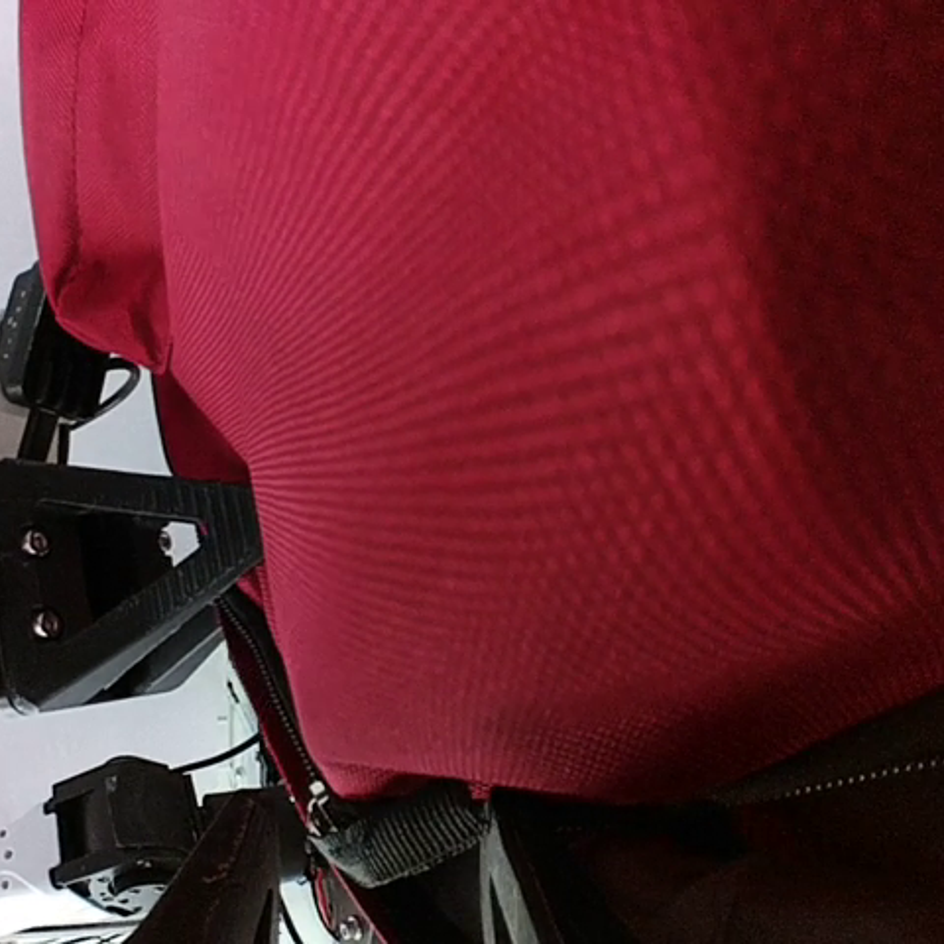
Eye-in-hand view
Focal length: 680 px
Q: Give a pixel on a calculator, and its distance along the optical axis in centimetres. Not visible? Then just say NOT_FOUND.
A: NOT_FOUND
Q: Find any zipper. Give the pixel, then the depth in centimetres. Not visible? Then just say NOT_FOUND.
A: (274, 708), 14.4 cm
